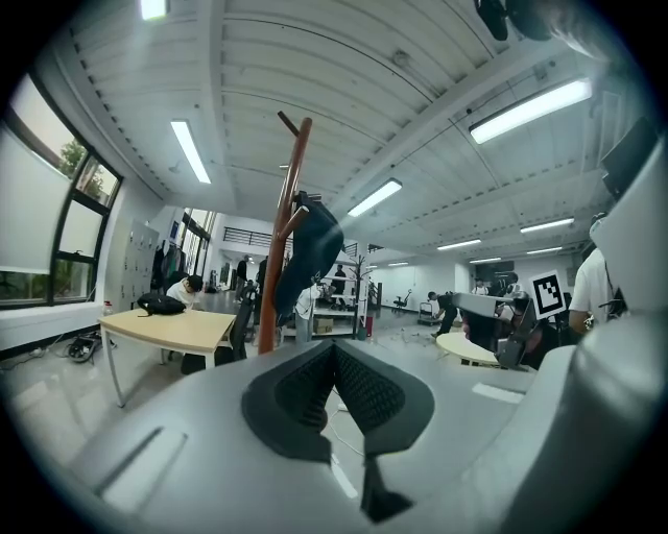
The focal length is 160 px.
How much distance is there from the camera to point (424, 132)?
1.099 metres

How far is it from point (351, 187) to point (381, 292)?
4242 millimetres

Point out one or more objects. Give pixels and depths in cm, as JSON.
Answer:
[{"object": "cap", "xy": [310, 250], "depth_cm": 33.0}]

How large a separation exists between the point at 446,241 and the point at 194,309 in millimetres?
5983

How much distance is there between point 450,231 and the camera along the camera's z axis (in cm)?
350.6

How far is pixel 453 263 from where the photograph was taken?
4.472 metres

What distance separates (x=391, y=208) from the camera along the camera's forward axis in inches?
115.97

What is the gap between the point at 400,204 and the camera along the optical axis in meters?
2.779

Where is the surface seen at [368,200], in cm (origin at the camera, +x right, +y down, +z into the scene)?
(52.6, -95.0, 215.9)

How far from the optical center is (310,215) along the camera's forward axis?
332mm

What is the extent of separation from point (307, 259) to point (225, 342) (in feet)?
5.675

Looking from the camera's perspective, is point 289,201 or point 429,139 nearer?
point 289,201

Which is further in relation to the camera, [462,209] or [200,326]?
[462,209]

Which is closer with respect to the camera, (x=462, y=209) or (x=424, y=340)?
(x=462, y=209)

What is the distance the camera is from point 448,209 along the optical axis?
8.496 ft

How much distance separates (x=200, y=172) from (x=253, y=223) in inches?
198.31

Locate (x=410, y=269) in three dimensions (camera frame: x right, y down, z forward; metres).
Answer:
(2.762, 0.133, 5.236)

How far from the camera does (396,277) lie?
17.922ft
